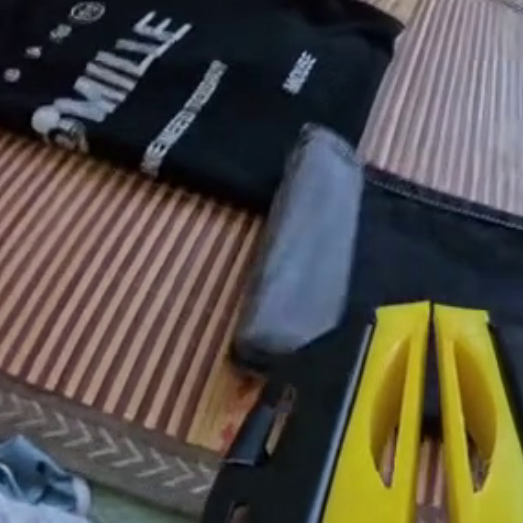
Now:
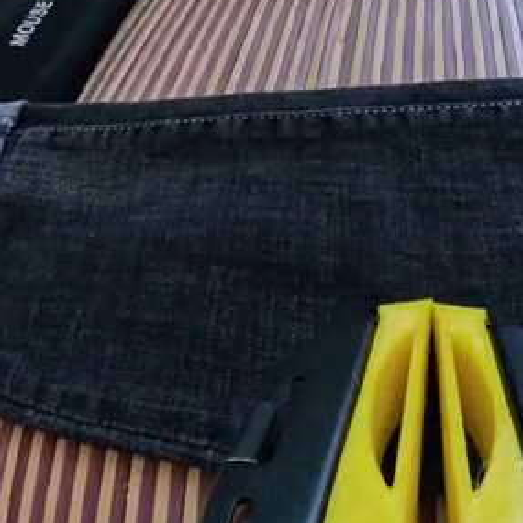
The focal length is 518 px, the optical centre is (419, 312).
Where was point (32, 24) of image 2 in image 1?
[302, 75]
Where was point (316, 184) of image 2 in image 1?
out of view
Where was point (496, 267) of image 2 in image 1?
out of view
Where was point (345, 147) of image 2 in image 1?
out of view
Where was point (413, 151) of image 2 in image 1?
out of view
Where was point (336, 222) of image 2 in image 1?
out of view
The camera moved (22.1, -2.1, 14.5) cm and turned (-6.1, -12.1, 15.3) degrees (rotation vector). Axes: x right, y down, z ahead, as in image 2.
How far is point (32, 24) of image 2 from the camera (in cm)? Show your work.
Same point in image 1: (302, 75)
Lens distortion: too large to triangulate
Estimated depth ≈ 30.6 cm
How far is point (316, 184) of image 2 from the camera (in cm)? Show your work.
Same point in image 1: out of view, so can't triangulate
Estimated depth ≈ 24.8 cm
